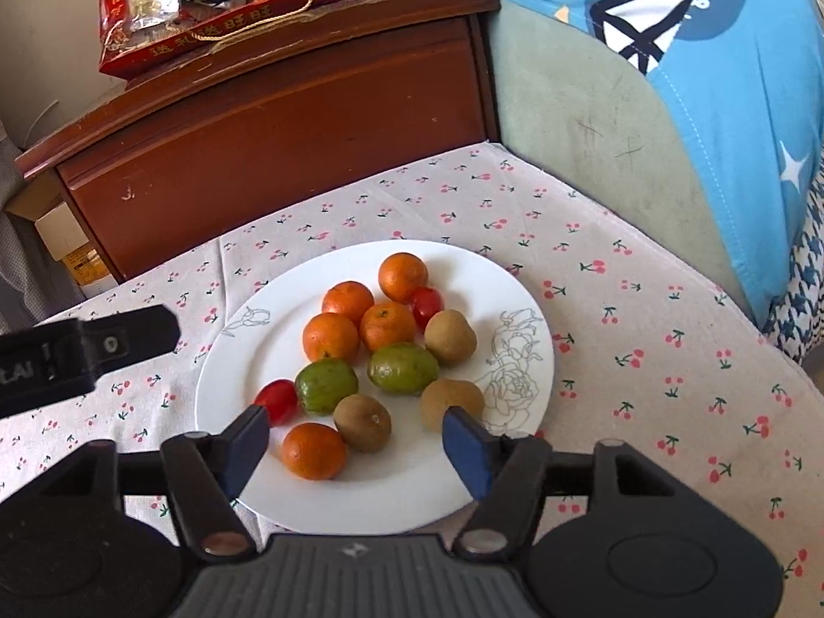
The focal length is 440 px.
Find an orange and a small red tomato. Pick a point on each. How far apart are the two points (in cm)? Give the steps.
Orange: at (312, 448), depth ≈ 18.9 cm
Small red tomato: at (279, 397), depth ≈ 22.5 cm
Gap across the image ≈ 2.6 cm
Depth gap = 22.5 - 18.9 = 3.6 cm
Straight-line distance = √(gap across the image² + depth gap²) = √(2.6² + 3.6²) = 4.4 cm
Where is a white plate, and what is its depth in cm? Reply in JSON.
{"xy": [400, 487], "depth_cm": 18.4}
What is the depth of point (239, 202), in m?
0.415
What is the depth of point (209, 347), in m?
0.291
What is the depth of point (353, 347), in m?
0.235
